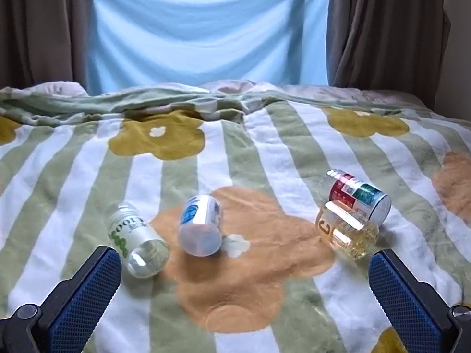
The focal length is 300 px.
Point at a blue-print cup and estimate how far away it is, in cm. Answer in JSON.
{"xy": [199, 225], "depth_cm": 39.5}
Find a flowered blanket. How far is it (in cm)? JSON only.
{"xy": [247, 352], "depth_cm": 27.9}
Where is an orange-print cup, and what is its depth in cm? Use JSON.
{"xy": [347, 233], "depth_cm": 40.2}
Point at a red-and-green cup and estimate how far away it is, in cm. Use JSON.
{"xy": [357, 196], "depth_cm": 46.7}
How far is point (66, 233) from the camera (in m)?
0.421
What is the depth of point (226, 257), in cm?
41.7
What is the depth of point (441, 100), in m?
1.162
